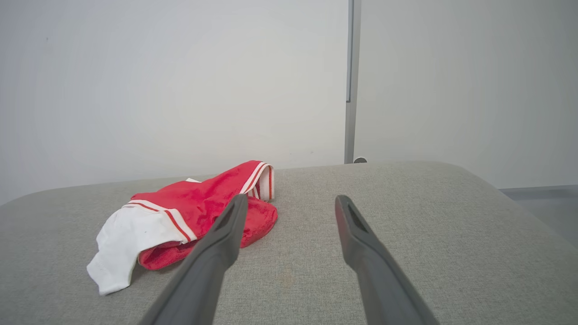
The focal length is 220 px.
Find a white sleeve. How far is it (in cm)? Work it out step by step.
Location: (137, 229)
Opposite edges: (90, 276), (162, 213)
Size in pixels = √((162 − 90)² + (276 − 213)²) = 96 px
Real size ≈ 10.3 cm
Distance from the camera = focal length × real size / size in pixels = 220 × 10.3 / 96 = 23.6 cm
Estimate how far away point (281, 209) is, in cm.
33.6
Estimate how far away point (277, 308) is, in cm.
21.1
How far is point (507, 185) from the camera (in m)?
0.708
